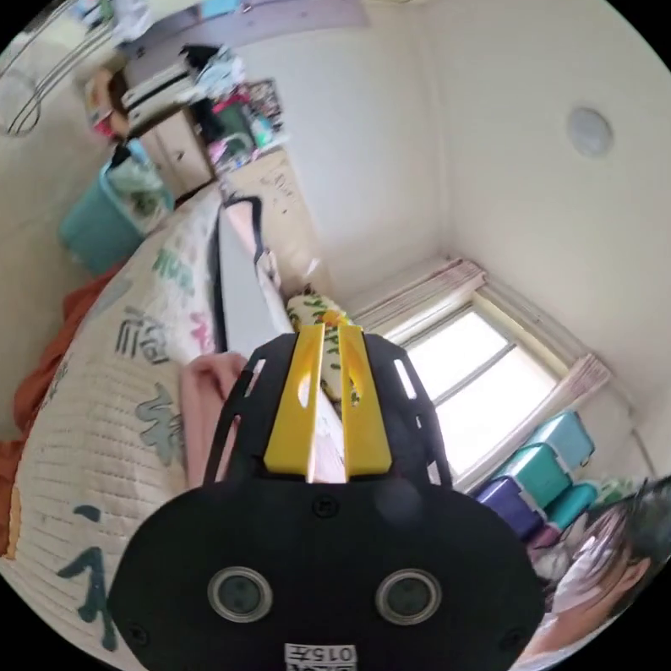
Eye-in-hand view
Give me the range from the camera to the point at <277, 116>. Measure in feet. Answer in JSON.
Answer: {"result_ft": 4.5}
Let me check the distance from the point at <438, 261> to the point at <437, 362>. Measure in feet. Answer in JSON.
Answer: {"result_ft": 4.7}
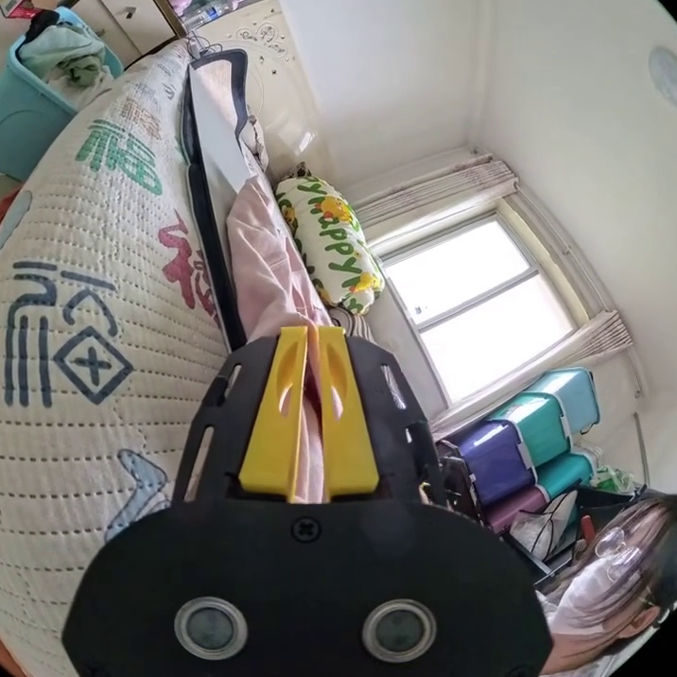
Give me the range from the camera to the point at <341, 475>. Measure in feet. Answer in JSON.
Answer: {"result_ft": 0.2}
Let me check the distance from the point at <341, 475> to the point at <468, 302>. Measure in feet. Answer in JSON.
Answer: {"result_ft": 8.0}
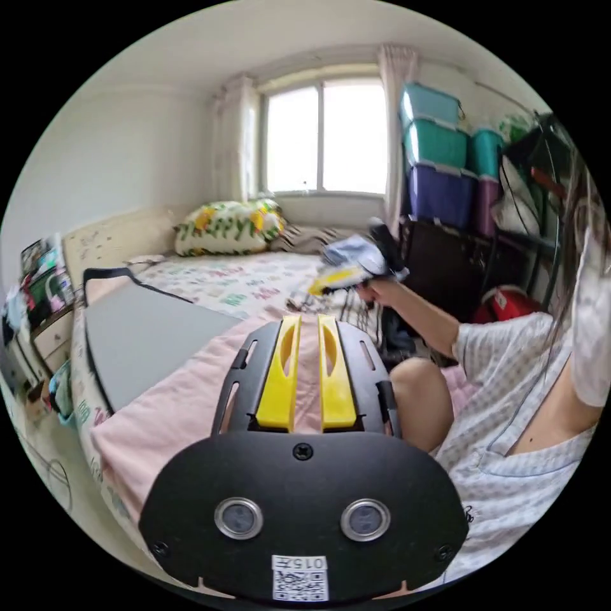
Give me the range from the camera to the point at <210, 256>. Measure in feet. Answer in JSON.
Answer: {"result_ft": 4.7}
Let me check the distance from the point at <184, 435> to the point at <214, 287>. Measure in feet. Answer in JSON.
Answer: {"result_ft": 2.4}
